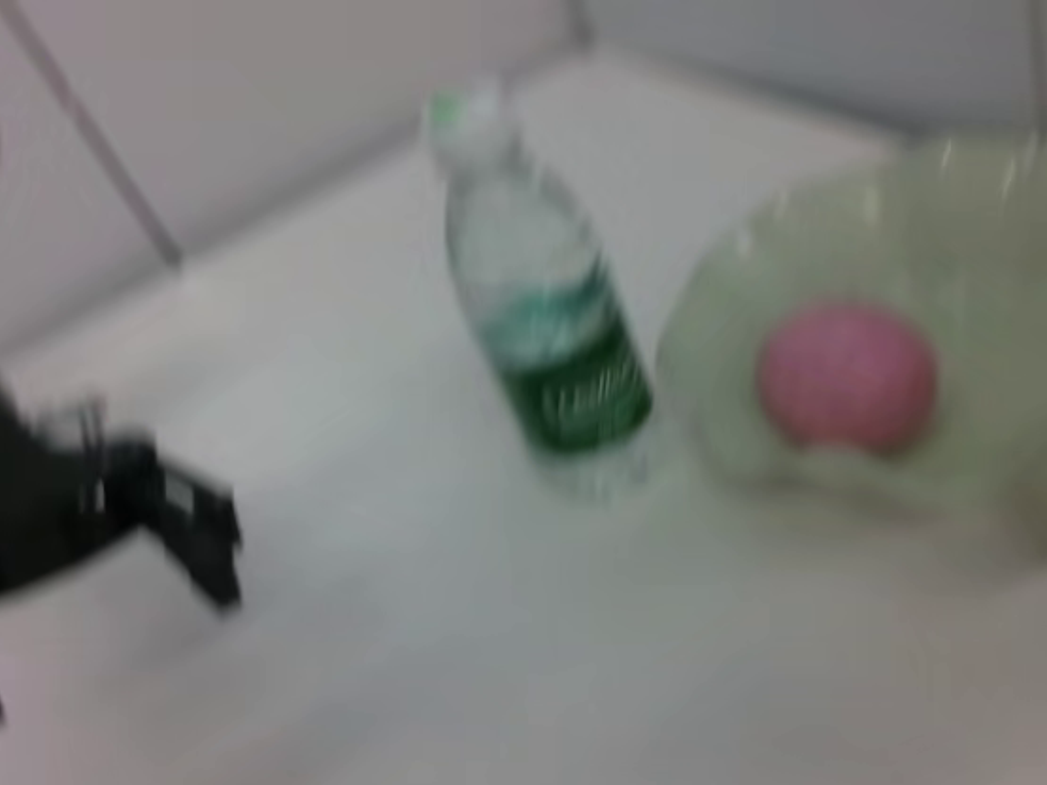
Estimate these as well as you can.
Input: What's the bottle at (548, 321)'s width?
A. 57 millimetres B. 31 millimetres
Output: A
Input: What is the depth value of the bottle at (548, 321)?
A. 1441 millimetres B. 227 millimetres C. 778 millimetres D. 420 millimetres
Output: D
